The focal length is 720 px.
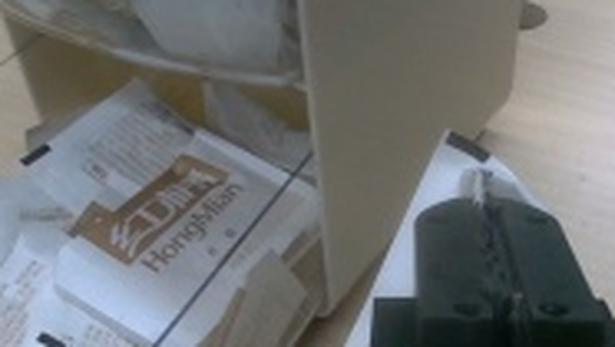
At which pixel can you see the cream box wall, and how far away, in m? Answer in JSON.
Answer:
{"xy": [408, 24], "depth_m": 0.214}

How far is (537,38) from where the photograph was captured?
40.7 centimetres

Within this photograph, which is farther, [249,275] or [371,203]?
[371,203]

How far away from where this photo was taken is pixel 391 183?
0.783ft

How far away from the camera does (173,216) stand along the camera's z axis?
0.700ft

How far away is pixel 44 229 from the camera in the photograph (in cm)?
22.7

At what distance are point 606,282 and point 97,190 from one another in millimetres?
181

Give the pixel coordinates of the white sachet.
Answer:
(398, 266)

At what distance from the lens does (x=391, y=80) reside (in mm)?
215

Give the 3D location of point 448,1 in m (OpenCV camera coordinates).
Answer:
(0.046, -0.056, 0.233)

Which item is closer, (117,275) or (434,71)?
(117,275)

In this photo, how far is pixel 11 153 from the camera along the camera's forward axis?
260 millimetres

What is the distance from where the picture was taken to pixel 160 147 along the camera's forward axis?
241mm

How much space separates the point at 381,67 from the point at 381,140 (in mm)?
25

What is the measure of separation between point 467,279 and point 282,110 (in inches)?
6.29

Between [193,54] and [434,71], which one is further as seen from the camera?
[434,71]

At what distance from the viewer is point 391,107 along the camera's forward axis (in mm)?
221

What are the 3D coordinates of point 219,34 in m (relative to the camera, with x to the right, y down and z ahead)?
(-0.020, -0.033, 0.180)
